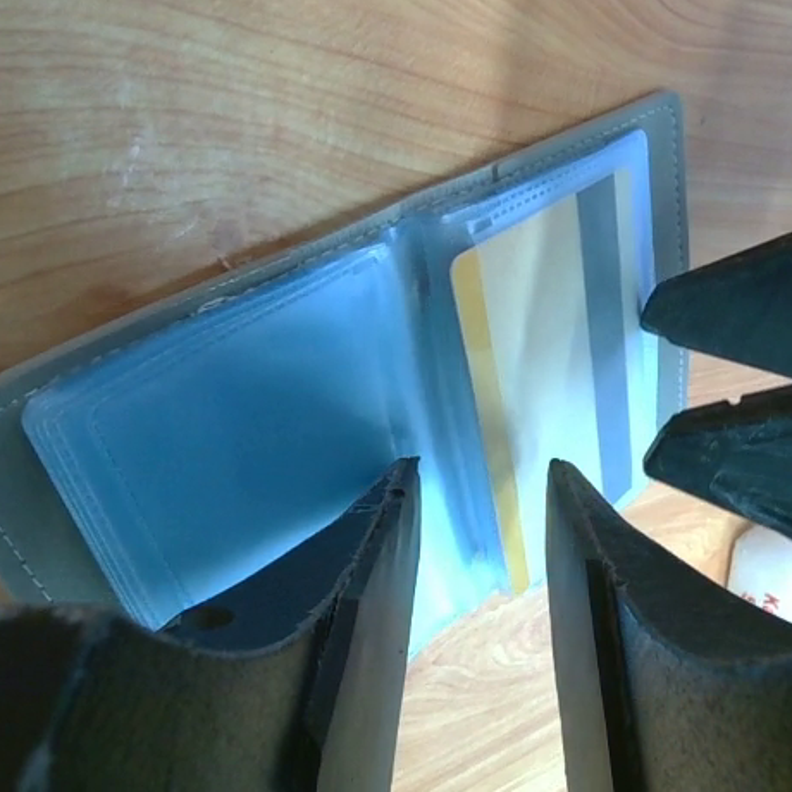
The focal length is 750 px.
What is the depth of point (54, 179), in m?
0.10
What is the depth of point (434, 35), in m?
0.13
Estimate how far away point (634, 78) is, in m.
0.16
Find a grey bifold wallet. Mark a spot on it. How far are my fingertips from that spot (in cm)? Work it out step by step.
Where the fingertips would meet: at (479, 473), depth: about 14.9 cm
Grey bifold wallet: at (136, 465), depth: about 11.3 cm
Forward = object depth - fingertip depth = 11.3 - 14.9 = -3.6 cm
Right of the fingertips: about -5.2 cm
Down from the fingertips: about -0.5 cm
Distance = sqrt(forward^2 + right^2 + down^2) = sqrt((-3.6)^2 + (-5.2)^2 + (-0.5)^2) = 6.3 cm
